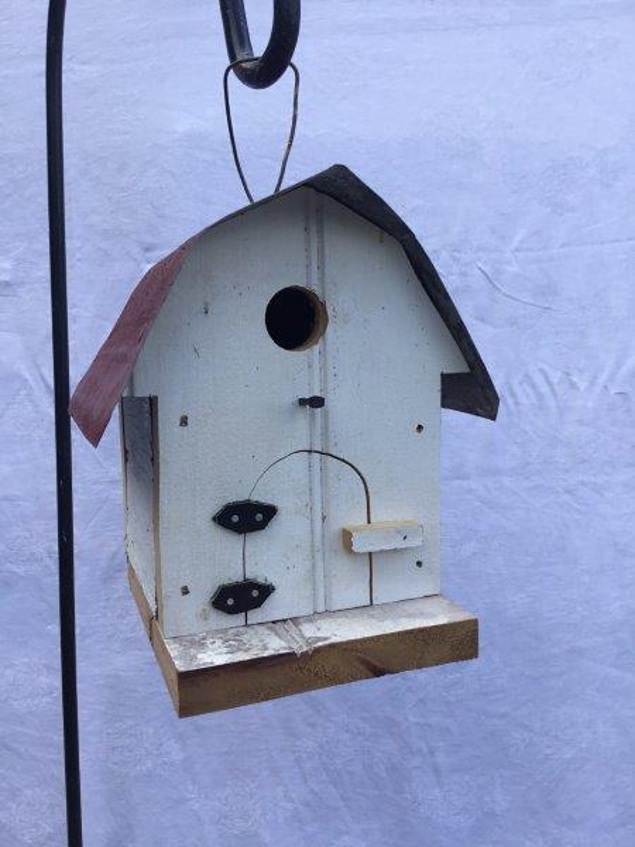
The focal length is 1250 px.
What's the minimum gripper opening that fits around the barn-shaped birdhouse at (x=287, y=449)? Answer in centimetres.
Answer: Around 25.6 cm
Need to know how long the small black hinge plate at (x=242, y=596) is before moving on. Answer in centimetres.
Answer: Around 4.0 cm
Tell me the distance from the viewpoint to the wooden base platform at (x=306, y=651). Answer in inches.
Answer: Around 29.2 in
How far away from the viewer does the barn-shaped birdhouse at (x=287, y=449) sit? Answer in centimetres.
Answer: Around 78.0 cm
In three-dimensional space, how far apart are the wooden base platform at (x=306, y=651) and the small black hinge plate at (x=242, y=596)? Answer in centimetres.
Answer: Around 5.9 cm
